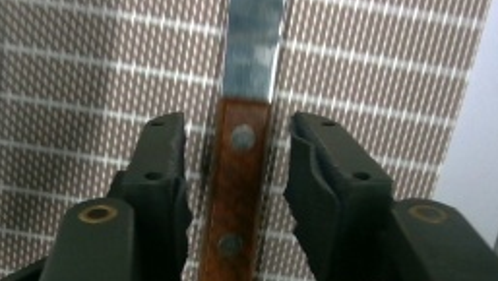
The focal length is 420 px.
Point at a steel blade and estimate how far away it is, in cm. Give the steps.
Location: (258, 18)
Edge pixels: (229, 10), (281, 16)
Apparent span = √((281 − 229)² + (16 − 10)²) = 52 px
Actual span ≈ 1.3 cm
Distance = focal length × actual span / apparent span = 420 × 1.3 / 52 = 10.5 cm
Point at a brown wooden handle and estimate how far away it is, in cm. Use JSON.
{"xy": [231, 250], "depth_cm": 11.8}
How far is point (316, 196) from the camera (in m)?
0.09
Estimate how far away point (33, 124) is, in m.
0.12
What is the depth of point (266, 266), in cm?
12.4
